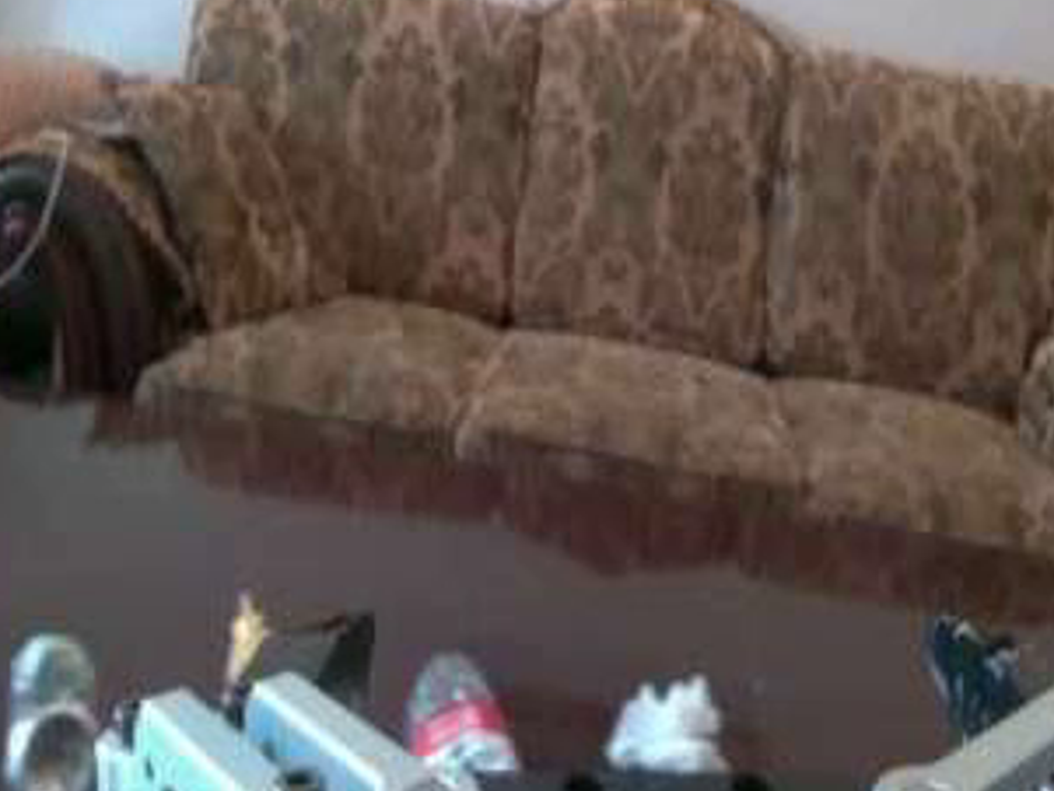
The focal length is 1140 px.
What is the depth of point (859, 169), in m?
2.397
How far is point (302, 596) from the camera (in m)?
1.087
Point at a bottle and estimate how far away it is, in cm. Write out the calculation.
Pixel: (456, 733)
Endpoints: (407, 714), (502, 714)
Apparent span = 502 - 407 = 95 px
Physical span ≈ 7.2 cm
Depth = focal length * physical span / apparent span = 1140 * 7.2 / 95 = 86.4 cm
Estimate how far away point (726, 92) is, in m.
2.446
